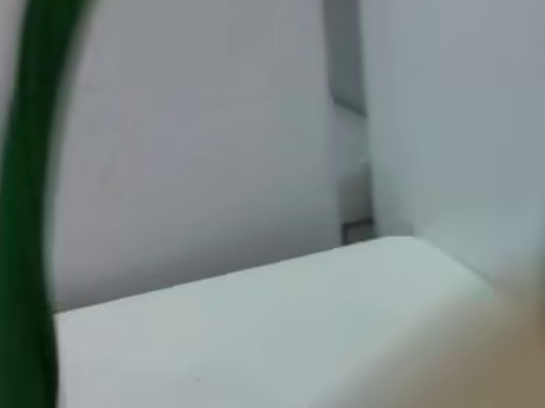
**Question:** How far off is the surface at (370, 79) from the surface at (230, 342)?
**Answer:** About 252 mm

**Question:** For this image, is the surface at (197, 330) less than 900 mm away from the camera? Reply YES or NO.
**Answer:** YES

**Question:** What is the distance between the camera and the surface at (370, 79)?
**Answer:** About 783 mm

